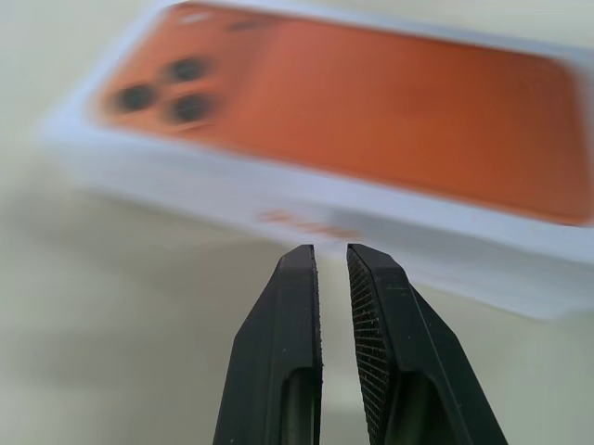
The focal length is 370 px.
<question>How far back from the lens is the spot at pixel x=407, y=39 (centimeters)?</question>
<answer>Its depth is about 11.7 cm.</answer>
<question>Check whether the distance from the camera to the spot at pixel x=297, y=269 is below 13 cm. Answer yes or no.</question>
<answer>yes</answer>
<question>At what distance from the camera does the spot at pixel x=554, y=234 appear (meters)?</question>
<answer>Close to 0.088 m.</answer>
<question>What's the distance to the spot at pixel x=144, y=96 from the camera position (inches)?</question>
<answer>That's 4.3 in.</answer>
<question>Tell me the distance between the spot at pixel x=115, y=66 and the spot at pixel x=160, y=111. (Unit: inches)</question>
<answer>Roughly 1.1 in.</answer>
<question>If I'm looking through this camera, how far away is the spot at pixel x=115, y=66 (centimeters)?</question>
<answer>Depth: 11.6 cm.</answer>
